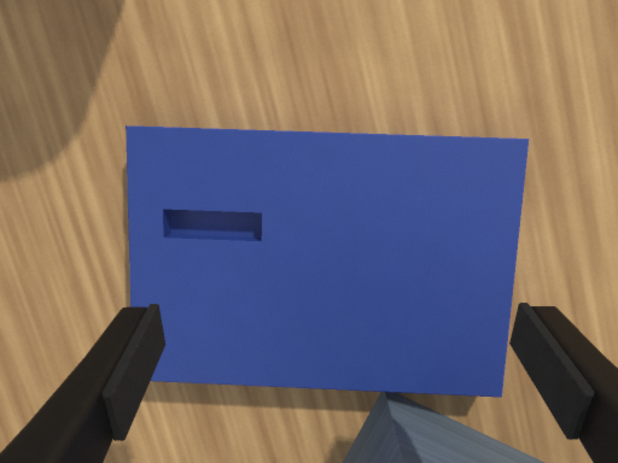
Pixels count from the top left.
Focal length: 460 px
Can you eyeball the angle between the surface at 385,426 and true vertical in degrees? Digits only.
0
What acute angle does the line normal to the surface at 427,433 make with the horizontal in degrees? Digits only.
0
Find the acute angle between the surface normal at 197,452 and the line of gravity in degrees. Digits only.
0
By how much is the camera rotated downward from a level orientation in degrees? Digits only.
81
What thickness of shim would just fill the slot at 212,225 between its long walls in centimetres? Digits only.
1
